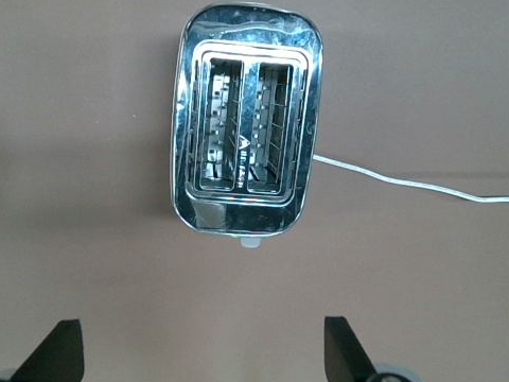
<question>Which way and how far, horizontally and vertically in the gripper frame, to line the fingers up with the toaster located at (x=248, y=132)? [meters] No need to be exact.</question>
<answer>0.03 meters right and 0.07 meters up</answer>
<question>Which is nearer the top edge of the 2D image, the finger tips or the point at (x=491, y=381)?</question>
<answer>the finger tips</answer>
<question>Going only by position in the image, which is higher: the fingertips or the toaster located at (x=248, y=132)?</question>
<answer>the toaster located at (x=248, y=132)</answer>
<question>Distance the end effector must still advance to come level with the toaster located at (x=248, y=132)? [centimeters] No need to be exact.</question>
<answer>28 centimeters</answer>
